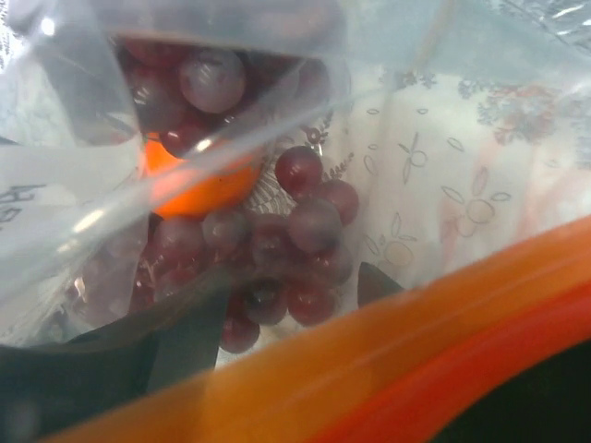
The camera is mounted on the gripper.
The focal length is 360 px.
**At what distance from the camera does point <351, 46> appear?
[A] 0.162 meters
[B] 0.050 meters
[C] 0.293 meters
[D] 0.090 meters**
A

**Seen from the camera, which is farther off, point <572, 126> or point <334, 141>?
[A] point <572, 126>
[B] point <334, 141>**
B

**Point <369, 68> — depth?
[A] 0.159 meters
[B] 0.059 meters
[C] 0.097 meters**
A

